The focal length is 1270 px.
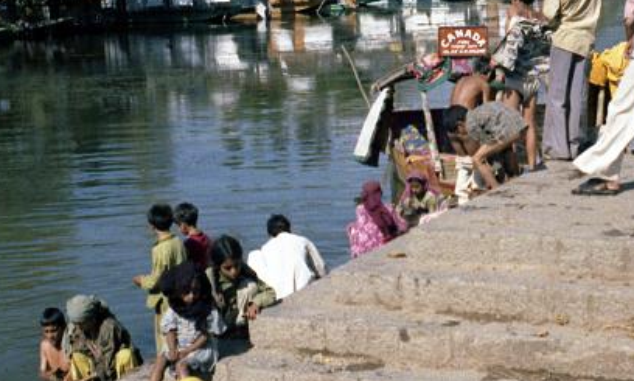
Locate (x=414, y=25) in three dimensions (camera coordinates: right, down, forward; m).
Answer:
(4.39, -7.44, 57.59)

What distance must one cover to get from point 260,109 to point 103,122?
131 inches

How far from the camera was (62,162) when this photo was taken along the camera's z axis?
843 inches

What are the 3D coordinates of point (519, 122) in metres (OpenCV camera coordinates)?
(1.56, -0.52, 9.73)

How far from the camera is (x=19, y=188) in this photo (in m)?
19.1

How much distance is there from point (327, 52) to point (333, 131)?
66.6ft

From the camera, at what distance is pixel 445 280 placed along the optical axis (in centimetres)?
673

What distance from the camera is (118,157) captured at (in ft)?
71.2

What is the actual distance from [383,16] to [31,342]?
56.8 metres

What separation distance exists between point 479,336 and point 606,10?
6185cm

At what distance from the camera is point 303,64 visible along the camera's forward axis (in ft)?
126

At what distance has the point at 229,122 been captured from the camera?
25.7 meters

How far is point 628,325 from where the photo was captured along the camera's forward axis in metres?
6.17

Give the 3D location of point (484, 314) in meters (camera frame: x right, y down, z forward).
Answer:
(0.87, 0.65, 6.60)

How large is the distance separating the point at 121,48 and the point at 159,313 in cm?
4344

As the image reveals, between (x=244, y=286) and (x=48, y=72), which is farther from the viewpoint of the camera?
(x=48, y=72)

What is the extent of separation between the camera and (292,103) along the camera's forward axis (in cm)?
2808

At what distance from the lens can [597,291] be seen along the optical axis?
631 centimetres

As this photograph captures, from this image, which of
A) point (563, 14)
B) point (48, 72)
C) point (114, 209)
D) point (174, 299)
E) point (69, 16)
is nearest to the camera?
point (174, 299)

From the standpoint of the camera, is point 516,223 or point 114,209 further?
point 114,209

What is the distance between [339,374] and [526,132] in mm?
4814

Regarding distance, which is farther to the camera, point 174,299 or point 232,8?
point 232,8

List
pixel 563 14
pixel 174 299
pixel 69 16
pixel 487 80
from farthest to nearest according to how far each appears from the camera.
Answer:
pixel 69 16 → pixel 487 80 → pixel 563 14 → pixel 174 299
